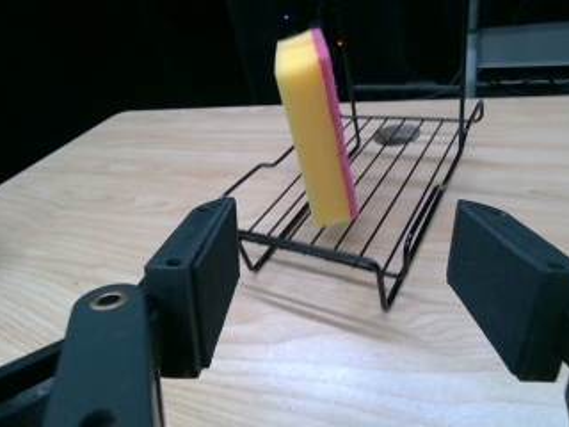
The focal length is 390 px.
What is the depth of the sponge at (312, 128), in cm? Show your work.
Physical size ≈ 2.8 cm
Opposite edges: (291, 132), (340, 123)
Apparent size = √((340 − 291)² + (132 − 123)²) = 50 px
Distance from the camera = focal length × physical size / apparent size = 390 × 2.8 / 50 = 21.8 cm
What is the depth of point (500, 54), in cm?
145.0
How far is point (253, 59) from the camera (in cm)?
126.4
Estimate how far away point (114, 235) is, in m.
0.383
